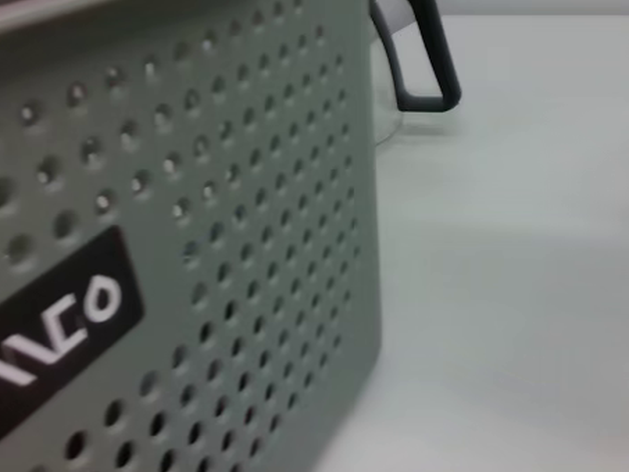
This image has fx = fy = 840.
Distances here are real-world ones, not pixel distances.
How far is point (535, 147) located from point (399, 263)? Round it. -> 0.16 metres or so.
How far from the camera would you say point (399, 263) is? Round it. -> It's roughly 0.39 metres from the lens.
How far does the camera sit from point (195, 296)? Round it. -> I'd estimate 0.19 metres.
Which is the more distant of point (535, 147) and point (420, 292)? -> Point (535, 147), by depth.
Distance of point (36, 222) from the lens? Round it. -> About 0.15 metres from the camera.
